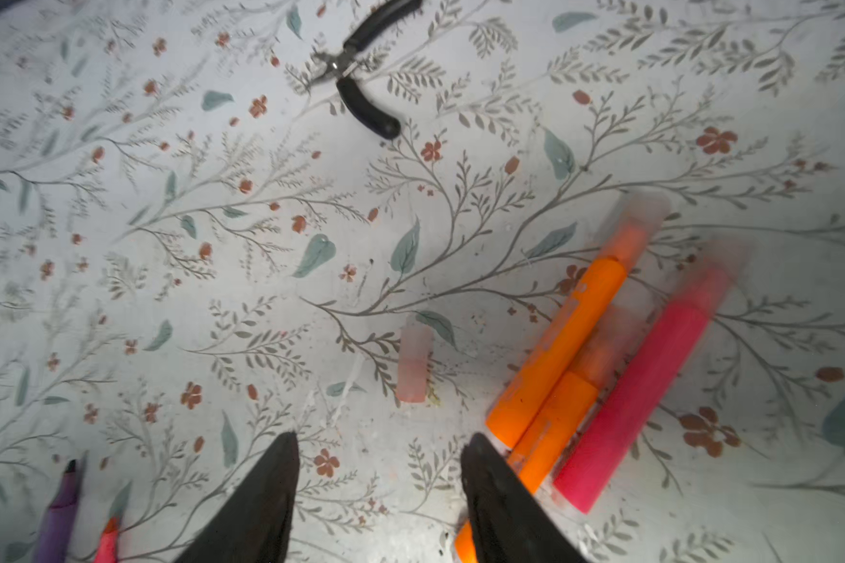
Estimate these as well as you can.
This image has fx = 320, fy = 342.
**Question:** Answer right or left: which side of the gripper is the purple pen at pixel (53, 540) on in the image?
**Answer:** Left.

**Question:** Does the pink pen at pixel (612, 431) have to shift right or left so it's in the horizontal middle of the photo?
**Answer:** Left.

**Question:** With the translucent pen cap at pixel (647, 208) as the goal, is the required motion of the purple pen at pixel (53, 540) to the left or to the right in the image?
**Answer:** Right.

